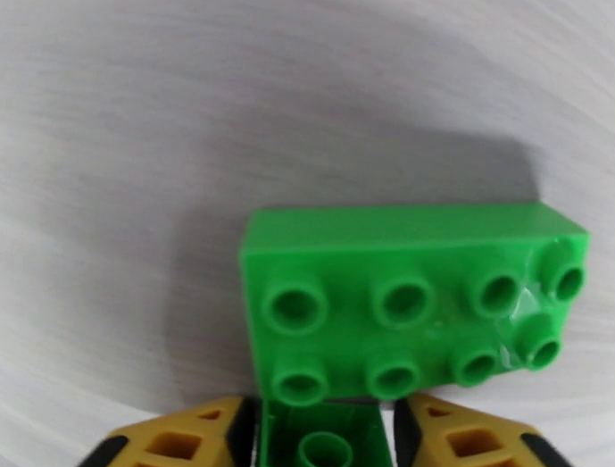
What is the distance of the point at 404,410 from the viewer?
0.248 ft

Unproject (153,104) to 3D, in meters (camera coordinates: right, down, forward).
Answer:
(-0.028, -0.023, 0.061)

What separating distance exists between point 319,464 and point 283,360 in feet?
0.135

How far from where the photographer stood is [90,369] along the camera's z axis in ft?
0.271

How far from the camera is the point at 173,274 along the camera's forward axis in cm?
7.3

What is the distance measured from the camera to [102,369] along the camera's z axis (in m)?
0.082

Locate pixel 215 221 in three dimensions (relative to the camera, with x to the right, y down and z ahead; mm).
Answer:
(-17, -2, 69)

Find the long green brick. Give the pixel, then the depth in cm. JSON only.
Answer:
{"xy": [411, 301], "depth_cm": 5.6}

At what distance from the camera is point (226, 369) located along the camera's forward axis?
0.083 m

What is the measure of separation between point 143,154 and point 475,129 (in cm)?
6.3

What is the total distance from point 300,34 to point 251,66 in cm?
1.0

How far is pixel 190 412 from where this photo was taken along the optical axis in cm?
7.4

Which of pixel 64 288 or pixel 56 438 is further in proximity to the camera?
pixel 56 438

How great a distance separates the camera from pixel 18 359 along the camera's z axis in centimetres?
8.2

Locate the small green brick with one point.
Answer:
(325, 462)

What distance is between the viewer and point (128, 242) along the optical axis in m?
0.070

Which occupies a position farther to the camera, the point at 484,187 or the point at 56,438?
the point at 56,438

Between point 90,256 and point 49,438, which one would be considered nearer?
point 90,256

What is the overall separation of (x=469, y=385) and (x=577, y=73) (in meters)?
0.071
